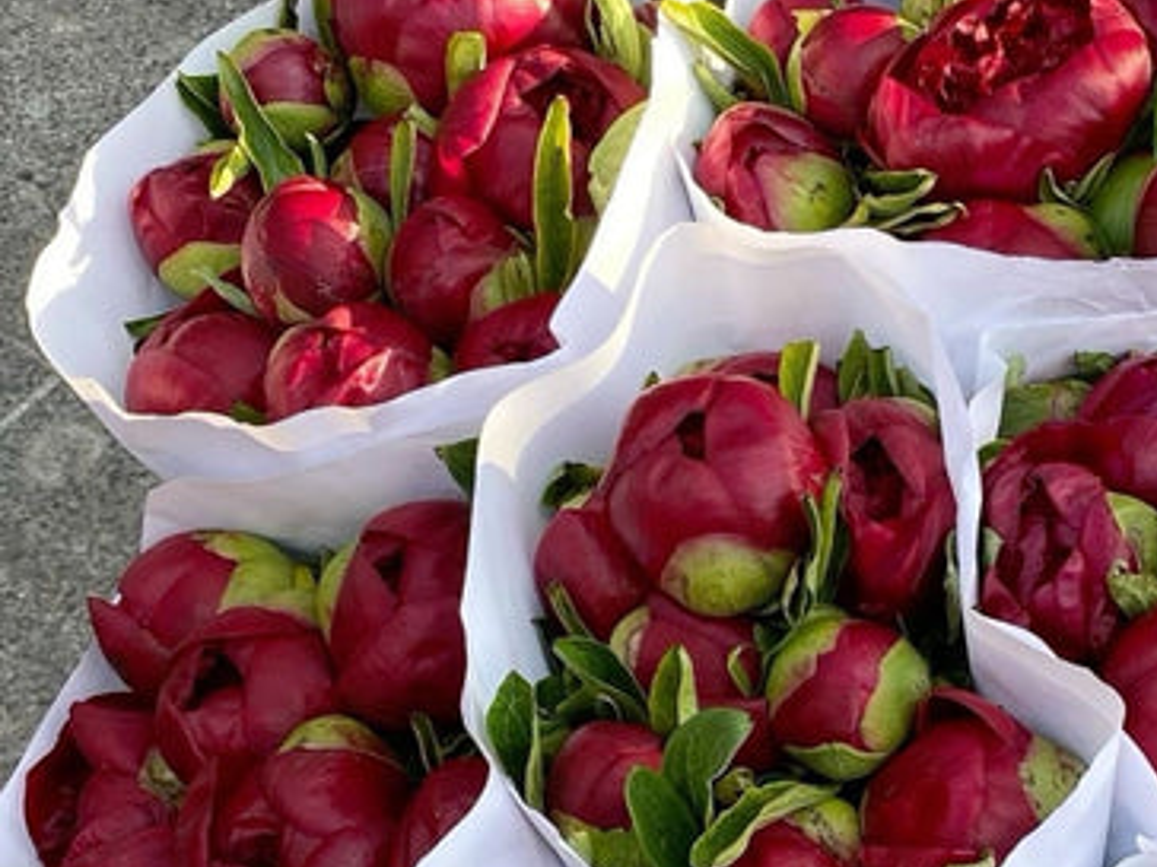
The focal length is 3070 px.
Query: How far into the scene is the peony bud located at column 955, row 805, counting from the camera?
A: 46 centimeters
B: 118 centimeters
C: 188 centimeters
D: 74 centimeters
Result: D: 74 centimeters
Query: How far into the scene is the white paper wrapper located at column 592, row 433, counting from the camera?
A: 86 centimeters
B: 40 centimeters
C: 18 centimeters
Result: A: 86 centimeters
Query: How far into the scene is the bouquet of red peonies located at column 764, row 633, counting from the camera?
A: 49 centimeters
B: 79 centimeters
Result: B: 79 centimeters
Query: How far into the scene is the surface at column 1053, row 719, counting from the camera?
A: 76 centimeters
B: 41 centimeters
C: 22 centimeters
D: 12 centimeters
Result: A: 76 centimeters
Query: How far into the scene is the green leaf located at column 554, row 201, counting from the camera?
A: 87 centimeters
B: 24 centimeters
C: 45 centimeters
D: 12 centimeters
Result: A: 87 centimeters
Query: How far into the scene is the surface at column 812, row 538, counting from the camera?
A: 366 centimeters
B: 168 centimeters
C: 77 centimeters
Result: C: 77 centimeters
